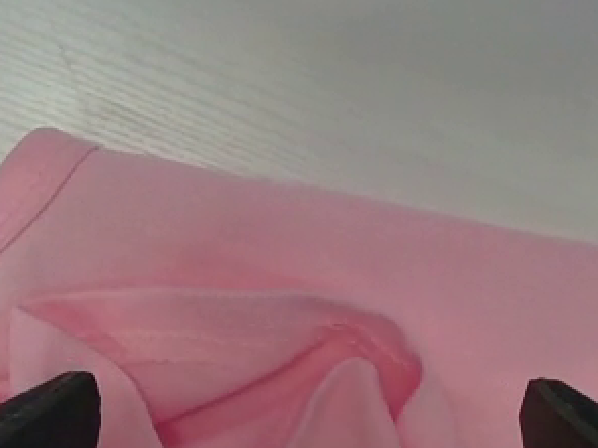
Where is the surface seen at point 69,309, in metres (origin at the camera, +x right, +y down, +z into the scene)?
(-0.050, 0.019, 0.177)

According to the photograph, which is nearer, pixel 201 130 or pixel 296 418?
pixel 296 418

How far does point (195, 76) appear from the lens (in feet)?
0.720

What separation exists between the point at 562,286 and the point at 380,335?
0.226ft

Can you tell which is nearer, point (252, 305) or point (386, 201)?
point (252, 305)

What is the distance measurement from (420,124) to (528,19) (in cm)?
4.5

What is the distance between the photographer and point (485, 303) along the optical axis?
0.722 ft

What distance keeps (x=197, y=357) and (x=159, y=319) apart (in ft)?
0.040

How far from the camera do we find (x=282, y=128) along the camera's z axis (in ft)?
0.724

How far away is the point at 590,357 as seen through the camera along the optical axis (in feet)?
0.736

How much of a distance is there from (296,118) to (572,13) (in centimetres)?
8.7

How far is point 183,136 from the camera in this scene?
0.218m

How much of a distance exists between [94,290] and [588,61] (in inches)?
6.06

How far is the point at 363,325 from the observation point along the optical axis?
0.186 meters

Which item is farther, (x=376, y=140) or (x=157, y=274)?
(x=376, y=140)

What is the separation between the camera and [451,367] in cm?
21.7

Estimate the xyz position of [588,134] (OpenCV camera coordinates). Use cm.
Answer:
(8.5, -2.6, 23.0)

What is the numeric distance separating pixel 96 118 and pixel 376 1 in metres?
0.083

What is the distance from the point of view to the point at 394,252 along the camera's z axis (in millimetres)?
215

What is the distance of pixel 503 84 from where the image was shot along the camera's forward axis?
0.751 ft

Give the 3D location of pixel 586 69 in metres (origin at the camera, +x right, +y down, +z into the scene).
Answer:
(0.084, -0.045, 0.232)
